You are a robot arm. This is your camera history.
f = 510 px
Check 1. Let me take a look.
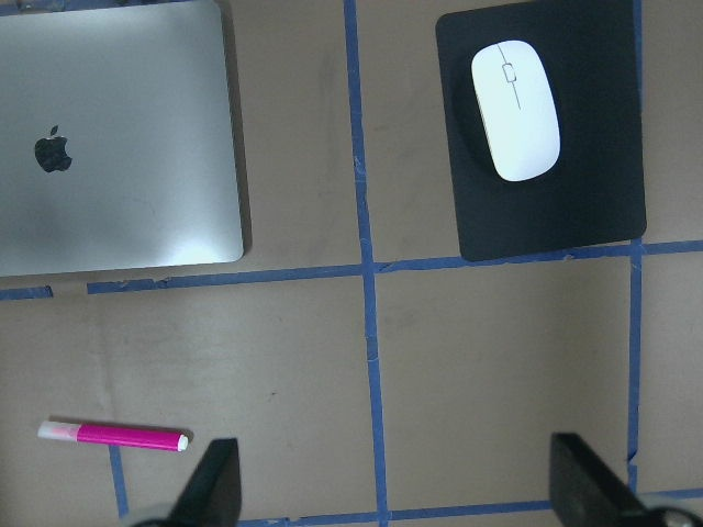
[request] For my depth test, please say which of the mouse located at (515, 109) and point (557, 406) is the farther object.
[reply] Point (557, 406)
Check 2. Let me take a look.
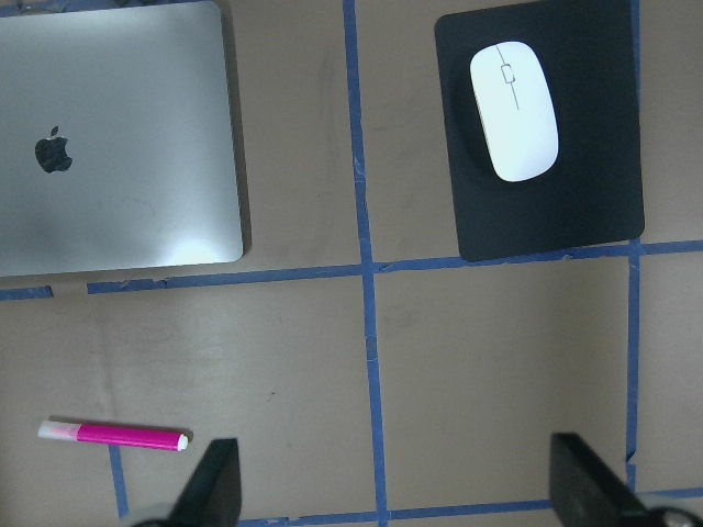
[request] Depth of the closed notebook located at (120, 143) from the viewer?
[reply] 429mm
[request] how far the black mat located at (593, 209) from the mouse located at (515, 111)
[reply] 116mm
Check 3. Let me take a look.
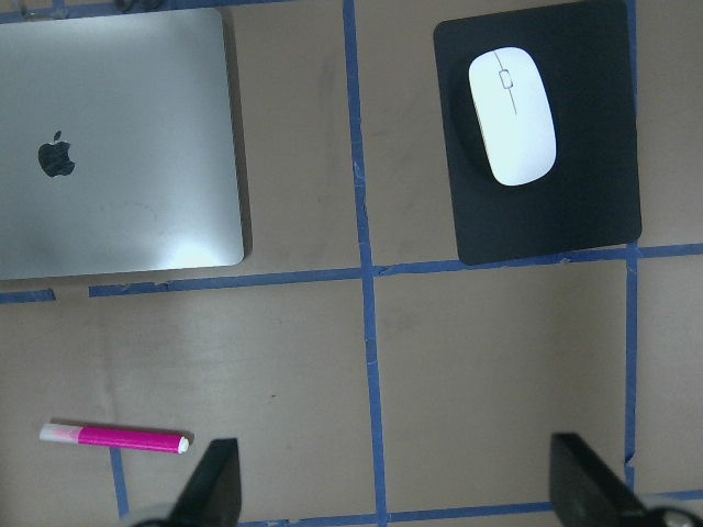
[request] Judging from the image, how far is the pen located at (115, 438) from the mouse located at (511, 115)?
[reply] 450mm
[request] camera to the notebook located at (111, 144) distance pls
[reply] 433mm
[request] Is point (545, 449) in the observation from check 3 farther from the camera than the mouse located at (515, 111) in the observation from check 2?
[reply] Yes
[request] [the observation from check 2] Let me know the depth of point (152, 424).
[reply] 472mm
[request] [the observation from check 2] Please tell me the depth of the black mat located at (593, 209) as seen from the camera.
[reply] 445mm
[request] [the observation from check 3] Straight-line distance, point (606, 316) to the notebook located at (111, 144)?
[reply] 464mm
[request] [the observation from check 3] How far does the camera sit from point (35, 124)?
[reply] 430mm
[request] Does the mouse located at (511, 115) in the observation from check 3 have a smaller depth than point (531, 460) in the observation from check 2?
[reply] Yes
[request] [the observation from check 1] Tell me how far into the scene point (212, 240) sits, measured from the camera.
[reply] 439mm
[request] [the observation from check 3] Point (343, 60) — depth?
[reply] 431mm
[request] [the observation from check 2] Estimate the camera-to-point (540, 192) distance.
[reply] 443mm
